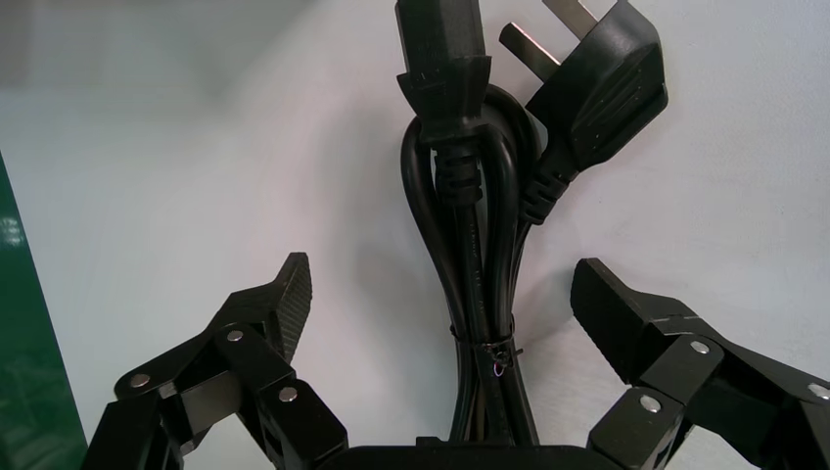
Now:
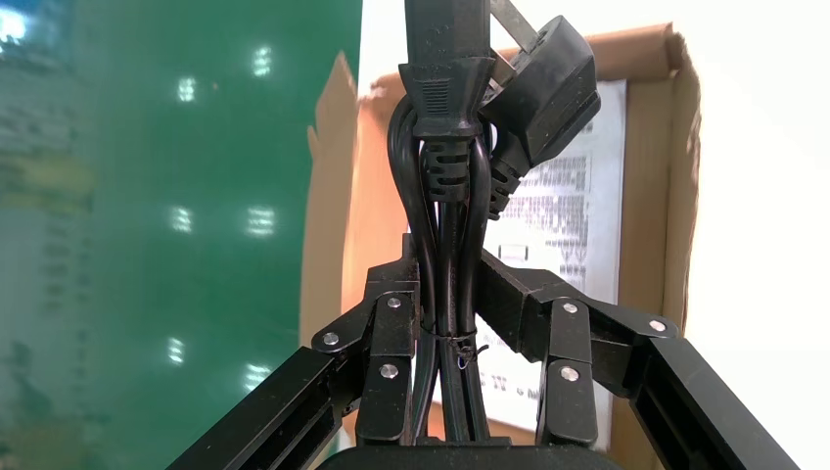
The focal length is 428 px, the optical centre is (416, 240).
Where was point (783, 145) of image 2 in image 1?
out of view
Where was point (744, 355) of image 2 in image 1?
out of view
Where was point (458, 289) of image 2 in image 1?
moved
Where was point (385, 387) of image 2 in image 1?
on the gripper
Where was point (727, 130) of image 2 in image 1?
out of view
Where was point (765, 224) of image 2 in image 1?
out of view
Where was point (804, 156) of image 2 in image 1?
out of view
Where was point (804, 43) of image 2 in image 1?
out of view
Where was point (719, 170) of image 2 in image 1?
out of view
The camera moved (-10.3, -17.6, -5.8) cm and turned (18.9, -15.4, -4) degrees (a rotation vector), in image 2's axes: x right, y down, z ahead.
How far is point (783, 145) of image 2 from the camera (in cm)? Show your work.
Same point in image 1: out of view, so can't triangulate
Estimated depth ≈ 20.7 cm
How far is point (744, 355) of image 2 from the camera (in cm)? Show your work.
Same point in image 1: out of view, so can't triangulate
Estimated depth ≈ 21.7 cm
